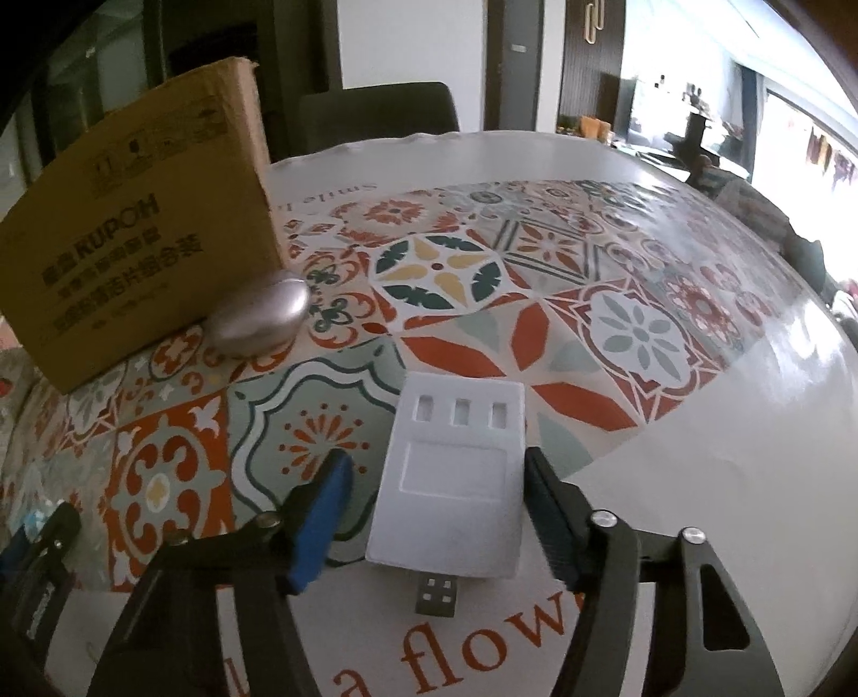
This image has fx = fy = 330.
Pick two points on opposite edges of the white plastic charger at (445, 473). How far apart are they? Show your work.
Real span ≈ 4.6 cm
Edge pixels: (384, 465), (522, 484)
Apparent span = sqrt((522 - 384)^2 + (484 - 465)^2) = 139 px
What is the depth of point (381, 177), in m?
0.33
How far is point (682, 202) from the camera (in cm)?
35.2
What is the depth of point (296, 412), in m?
0.14
